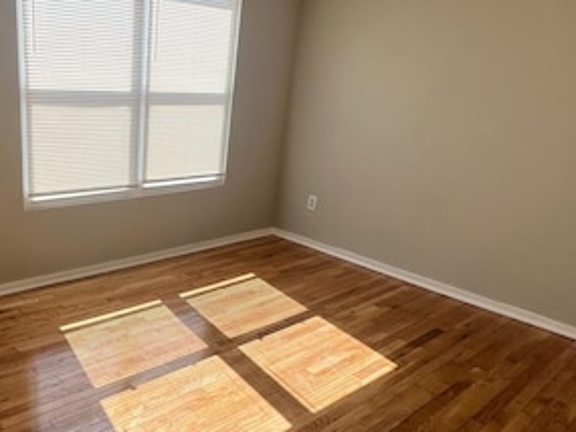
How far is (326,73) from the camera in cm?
415

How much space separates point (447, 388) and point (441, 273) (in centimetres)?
135

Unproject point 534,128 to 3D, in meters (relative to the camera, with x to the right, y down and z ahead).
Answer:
(1.33, -0.48, 3.36)

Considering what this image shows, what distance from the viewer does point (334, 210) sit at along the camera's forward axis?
167 inches

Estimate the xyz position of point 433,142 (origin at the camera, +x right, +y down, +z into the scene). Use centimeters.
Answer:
(89, -47, 372)

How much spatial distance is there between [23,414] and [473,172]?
302 centimetres

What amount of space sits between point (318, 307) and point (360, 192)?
1.19m

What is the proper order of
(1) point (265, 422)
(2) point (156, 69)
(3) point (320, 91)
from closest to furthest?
(1) point (265, 422) < (2) point (156, 69) < (3) point (320, 91)

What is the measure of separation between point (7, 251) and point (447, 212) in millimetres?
2886

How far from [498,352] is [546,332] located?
53 centimetres

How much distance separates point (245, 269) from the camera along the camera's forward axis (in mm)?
3679

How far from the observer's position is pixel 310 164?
4.32 meters

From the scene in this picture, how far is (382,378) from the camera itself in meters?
2.53

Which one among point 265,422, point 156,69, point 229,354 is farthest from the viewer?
point 156,69

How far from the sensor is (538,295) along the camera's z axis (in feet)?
11.3

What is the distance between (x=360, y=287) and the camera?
3.65 m

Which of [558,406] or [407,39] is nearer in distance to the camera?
[558,406]

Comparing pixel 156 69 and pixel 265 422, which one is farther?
pixel 156 69

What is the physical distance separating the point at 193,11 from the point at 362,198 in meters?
1.84

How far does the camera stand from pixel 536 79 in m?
3.33

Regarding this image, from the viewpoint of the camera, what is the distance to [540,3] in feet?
10.8

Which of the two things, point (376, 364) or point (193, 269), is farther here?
point (193, 269)

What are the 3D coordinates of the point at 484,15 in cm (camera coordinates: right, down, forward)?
(108, -117, 346)
